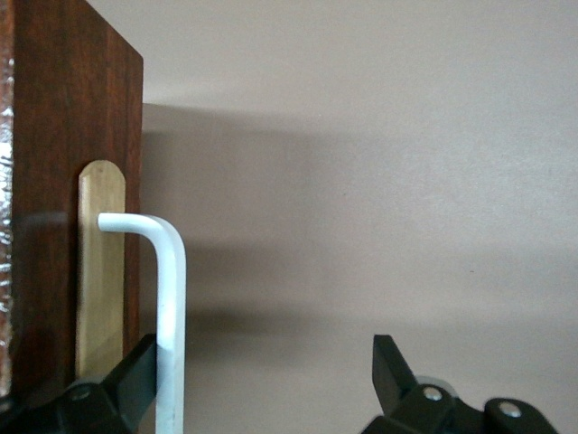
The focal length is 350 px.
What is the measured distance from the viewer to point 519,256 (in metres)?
0.264

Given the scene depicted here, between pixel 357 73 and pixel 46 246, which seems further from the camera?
pixel 357 73

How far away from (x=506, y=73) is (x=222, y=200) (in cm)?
23.9

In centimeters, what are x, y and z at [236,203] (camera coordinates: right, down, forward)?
(-4.5, -1.4, 28.4)

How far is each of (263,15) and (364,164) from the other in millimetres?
144

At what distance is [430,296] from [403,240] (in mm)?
48

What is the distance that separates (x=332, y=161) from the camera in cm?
27.7

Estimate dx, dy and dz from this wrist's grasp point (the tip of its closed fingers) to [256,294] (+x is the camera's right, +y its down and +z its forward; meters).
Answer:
(-0.018, -0.003, 0.120)

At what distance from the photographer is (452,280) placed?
269 millimetres

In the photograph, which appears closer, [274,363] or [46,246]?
[46,246]

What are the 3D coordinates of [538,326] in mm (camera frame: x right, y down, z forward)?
(188, 80, 264)

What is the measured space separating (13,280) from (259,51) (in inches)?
9.33

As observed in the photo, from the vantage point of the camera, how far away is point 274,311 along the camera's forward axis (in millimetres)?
283

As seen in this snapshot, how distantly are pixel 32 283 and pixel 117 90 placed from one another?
0.323 feet

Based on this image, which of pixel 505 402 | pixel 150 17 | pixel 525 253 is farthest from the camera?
pixel 150 17

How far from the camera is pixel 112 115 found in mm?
166

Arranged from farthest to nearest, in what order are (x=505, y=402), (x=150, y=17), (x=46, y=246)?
(x=150, y=17)
(x=46, y=246)
(x=505, y=402)

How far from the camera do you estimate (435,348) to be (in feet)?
0.891

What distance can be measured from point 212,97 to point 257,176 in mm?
75

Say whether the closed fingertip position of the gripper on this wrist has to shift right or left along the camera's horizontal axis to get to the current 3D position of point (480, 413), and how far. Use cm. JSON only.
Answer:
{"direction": "right", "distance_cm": 6.6}

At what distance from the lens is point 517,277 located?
0.265 m

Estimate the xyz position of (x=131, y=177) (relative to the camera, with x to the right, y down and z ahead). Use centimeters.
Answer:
(-8.5, -2.3, 18.4)

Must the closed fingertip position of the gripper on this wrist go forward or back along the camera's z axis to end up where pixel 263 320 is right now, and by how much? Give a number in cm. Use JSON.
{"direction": "forward", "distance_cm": 12.0}

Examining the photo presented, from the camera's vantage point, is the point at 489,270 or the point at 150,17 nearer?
the point at 489,270

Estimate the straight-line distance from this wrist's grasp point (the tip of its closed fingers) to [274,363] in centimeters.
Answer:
13.1

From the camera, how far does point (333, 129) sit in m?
0.276

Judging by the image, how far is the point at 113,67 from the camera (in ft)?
0.546
